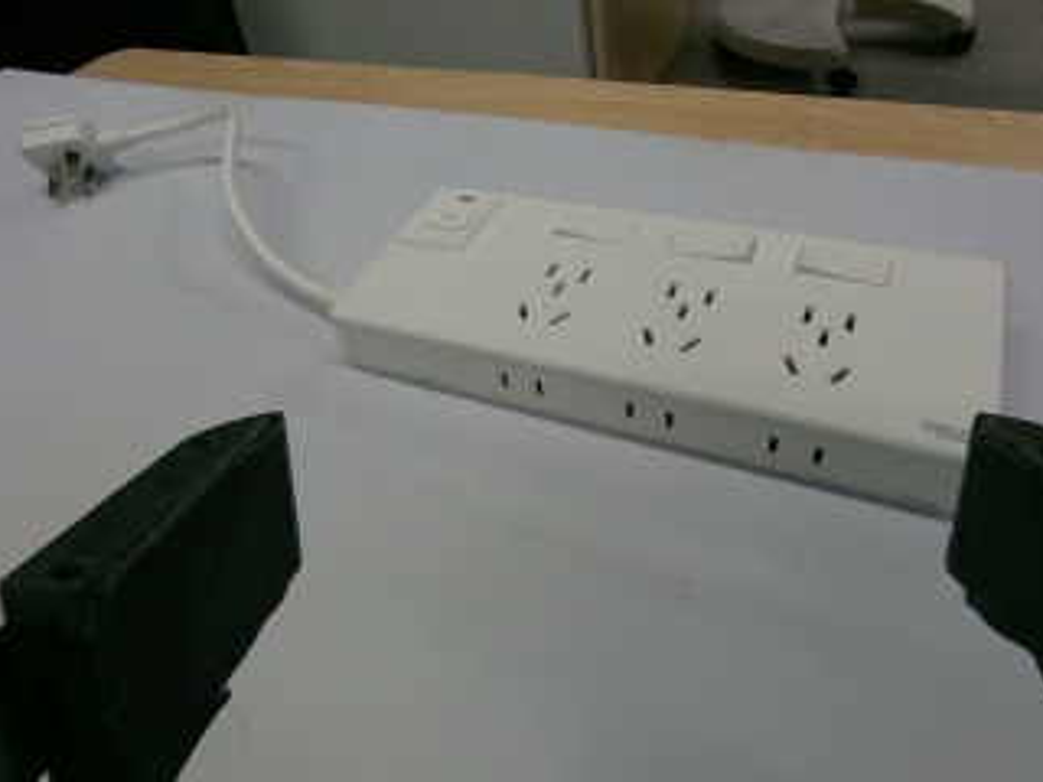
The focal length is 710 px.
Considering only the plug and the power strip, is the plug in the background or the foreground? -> The background.
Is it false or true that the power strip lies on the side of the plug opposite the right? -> False.
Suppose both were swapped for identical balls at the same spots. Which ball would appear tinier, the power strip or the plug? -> The plug.
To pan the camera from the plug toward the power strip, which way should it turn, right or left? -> Right.
